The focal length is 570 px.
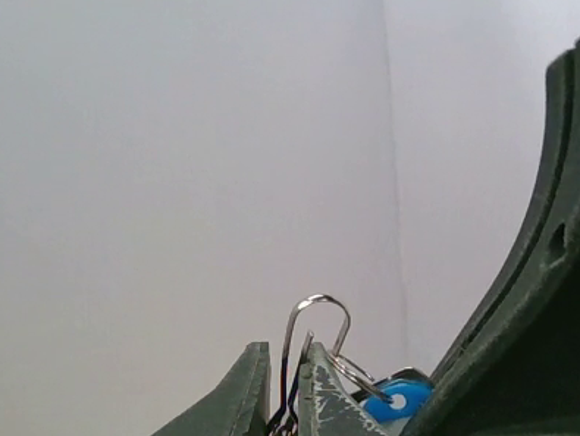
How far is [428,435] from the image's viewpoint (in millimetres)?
115

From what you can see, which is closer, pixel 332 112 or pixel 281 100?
pixel 281 100

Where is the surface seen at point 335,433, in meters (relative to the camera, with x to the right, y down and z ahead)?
(0.007, 0.033, 0.085)

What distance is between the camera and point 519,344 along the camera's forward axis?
0.354ft

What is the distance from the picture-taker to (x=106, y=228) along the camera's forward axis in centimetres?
64.6

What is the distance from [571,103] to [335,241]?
72.9 cm

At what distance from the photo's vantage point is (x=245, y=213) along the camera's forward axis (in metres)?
0.747

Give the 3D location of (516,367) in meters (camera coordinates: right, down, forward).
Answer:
(0.045, 0.030, 0.109)

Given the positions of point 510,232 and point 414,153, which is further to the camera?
point 414,153

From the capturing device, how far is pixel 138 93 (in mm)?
661

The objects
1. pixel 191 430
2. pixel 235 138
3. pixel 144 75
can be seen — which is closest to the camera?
pixel 191 430

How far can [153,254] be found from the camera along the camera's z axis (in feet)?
2.223

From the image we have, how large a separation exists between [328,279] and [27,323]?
0.403 meters

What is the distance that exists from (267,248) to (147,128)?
0.721ft

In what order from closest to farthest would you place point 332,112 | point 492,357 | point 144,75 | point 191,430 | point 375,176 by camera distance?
point 191,430 → point 492,357 → point 144,75 → point 332,112 → point 375,176

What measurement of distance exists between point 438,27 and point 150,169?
44.2 centimetres

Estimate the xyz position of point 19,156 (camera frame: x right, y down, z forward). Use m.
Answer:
(-0.272, -0.061, 0.593)

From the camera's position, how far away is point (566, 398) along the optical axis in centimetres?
10.8

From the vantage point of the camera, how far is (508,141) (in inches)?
28.81

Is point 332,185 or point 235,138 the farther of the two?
point 332,185

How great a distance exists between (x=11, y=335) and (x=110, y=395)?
13.1 centimetres

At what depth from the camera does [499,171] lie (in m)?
0.747

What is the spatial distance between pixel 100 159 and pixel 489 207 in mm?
498
